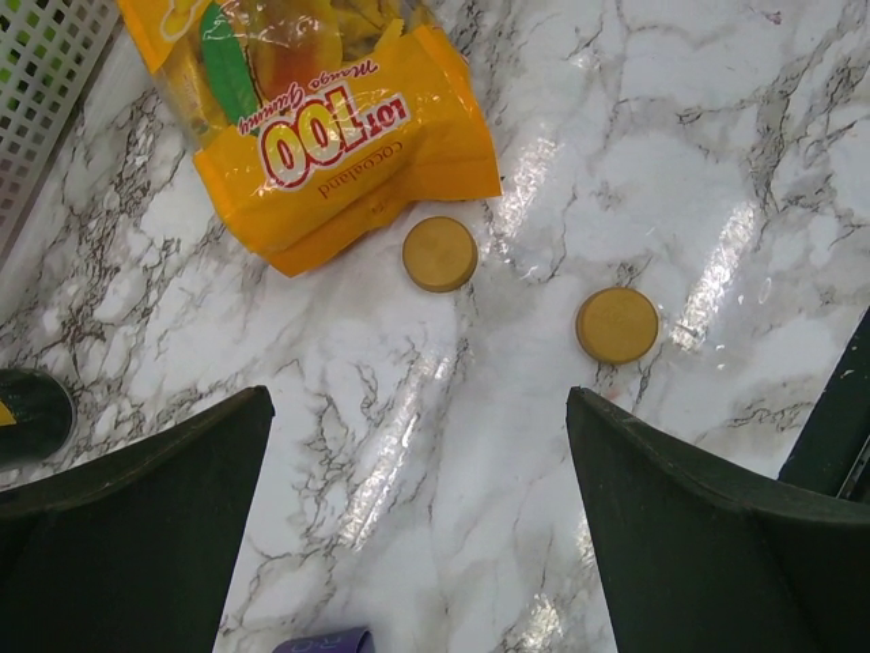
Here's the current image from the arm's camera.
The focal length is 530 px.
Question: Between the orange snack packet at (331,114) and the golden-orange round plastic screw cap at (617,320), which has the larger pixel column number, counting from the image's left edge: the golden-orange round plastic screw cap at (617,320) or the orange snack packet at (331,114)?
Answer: the golden-orange round plastic screw cap

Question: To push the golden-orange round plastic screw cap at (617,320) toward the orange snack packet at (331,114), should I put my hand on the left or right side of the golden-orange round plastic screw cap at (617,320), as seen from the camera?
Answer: right

